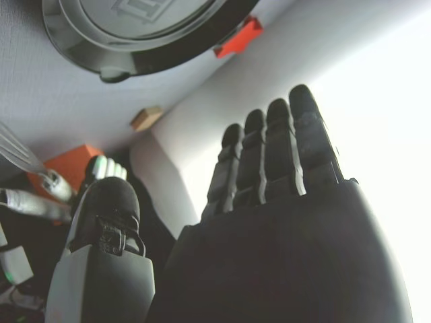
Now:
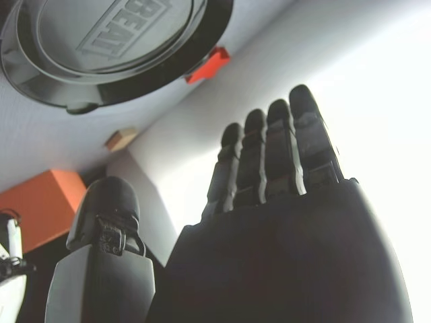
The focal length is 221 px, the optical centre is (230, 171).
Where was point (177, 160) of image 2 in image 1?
[200, 142]
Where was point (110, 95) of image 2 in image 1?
[142, 65]
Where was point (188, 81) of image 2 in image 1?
[217, 55]
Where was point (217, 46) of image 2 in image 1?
[251, 14]
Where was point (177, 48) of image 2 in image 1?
[211, 15]
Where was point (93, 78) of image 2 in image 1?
[127, 44]
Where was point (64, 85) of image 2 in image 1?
[99, 49]
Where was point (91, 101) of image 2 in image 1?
[124, 70]
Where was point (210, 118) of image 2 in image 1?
[236, 98]
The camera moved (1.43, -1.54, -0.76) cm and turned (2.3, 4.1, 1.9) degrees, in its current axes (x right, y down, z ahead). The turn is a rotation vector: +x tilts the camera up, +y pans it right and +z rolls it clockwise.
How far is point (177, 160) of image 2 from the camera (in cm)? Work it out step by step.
Match in image 1: (200, 142)
Lens distortion: small
With the camera's turn undone = (200, 142) rotated by (-2.3, -4.1, -1.9) degrees = (183, 152)
Shift in y = 152 - 160 = -8 px, too small to triangulate
Estimated depth ≈ 43.0 cm
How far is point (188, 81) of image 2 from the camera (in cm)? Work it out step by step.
Match in image 1: (217, 55)
Lens distortion: small
With the camera's turn undone = (217, 55) rotated by (-2.3, -4.1, -1.9) degrees = (198, 66)
Shift in y = 66 - 81 = -15 px
Pixels from centre = 66 - 171 = -105 px
Depth = (focal length · move down - pixels from centre · move ahead) / shift = (221 · (-1.54) - (-105) · (-0.76)) / (-15) = (-340.34 - 79.8) / (-15) = -420.14 / (-15) = 28.0 cm
